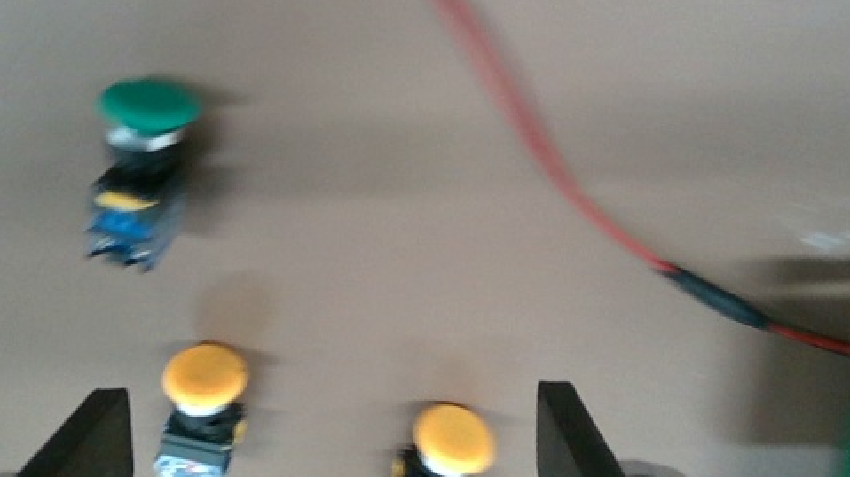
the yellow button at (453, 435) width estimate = 4.0 centimeters
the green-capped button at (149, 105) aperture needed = 4.0 centimeters
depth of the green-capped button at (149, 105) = 28.5 centimeters
